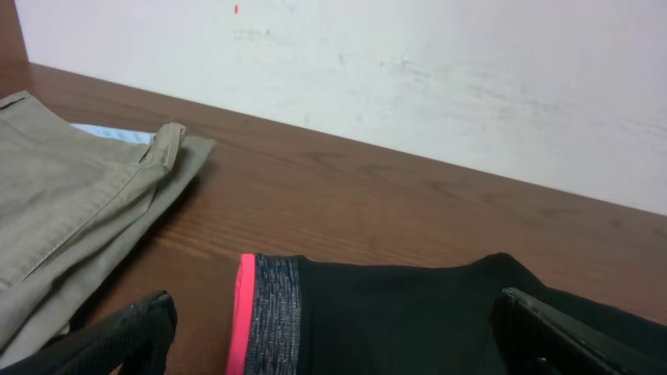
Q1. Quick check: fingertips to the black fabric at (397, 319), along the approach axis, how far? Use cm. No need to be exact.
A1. 14

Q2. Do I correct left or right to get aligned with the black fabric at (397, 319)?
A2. right

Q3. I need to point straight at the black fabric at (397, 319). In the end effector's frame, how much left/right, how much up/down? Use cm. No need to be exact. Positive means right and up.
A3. 5, -15

